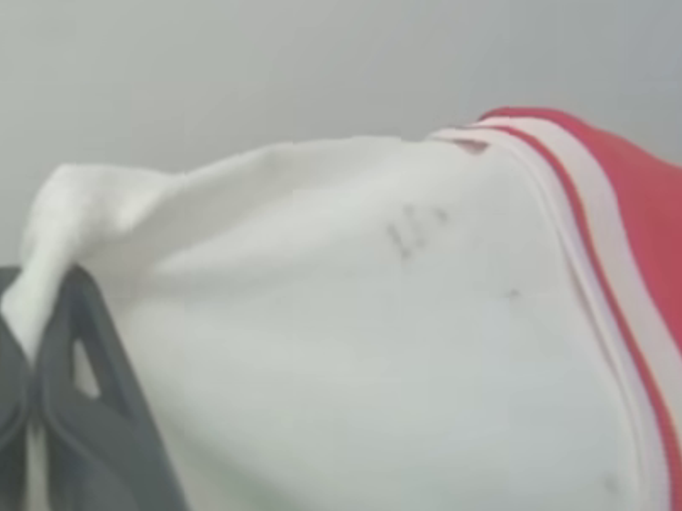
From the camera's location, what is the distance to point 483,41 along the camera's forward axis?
681mm

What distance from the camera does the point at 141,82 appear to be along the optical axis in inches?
22.94

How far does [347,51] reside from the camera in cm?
64.0

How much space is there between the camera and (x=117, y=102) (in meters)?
0.581

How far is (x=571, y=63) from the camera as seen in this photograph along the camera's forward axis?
720 millimetres

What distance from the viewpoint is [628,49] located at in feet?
2.412

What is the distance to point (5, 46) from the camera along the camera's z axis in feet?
1.750
